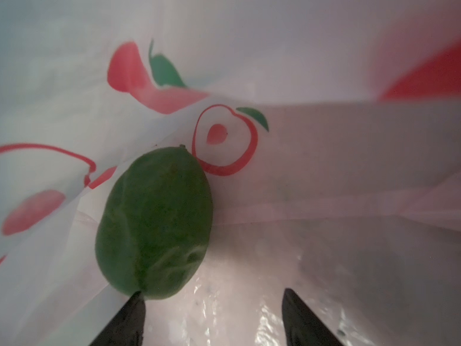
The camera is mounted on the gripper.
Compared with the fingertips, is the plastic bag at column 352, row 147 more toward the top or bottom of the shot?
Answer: top
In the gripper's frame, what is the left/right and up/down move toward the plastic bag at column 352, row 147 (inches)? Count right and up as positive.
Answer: [+2.8, +2.3]
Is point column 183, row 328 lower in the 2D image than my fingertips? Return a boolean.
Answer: true
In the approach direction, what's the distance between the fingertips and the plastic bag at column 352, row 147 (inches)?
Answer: 1.3
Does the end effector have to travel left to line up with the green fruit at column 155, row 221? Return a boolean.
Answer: true
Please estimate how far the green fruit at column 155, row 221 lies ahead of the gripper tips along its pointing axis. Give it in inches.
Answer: 0.7
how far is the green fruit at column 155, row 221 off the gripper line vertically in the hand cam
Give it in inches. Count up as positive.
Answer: +1.1
